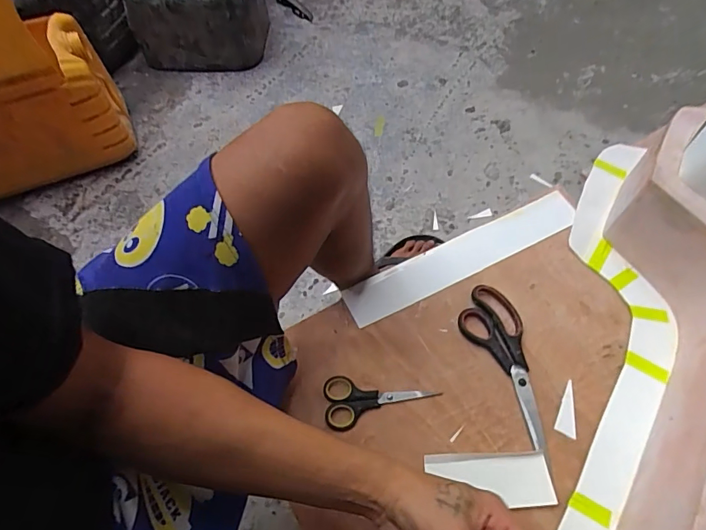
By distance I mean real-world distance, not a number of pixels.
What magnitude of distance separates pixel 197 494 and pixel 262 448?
121mm

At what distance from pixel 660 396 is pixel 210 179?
55.5cm

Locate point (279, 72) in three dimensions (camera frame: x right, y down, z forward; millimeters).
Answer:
(-191, -501, 1165)

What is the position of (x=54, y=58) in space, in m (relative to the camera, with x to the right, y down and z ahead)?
(-0.544, -0.377, 0.815)

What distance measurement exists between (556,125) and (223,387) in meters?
0.997

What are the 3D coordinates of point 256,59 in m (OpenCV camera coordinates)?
(-0.250, -0.531, 1.153)

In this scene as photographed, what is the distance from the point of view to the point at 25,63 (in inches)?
31.14

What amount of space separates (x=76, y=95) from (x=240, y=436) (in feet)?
2.625

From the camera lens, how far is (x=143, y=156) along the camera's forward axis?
1.042 meters

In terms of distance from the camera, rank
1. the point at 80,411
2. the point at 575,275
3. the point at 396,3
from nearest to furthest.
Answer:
1. the point at 80,411
2. the point at 575,275
3. the point at 396,3

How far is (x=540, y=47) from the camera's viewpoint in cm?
119.4

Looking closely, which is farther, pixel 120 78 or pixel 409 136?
pixel 120 78

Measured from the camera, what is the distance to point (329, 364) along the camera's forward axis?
54.6cm

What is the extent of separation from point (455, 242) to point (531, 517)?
0.340 m

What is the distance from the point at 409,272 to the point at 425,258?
31mm

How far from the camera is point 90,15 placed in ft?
3.464

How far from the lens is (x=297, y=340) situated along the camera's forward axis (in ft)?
1.819

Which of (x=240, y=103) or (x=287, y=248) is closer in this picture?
(x=287, y=248)

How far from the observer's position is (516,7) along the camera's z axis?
4.282ft

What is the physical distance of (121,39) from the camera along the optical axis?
1127mm

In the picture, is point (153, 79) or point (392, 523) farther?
point (153, 79)

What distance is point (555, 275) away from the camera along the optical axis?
1.993 feet

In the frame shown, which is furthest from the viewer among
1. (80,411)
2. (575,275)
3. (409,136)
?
(409,136)
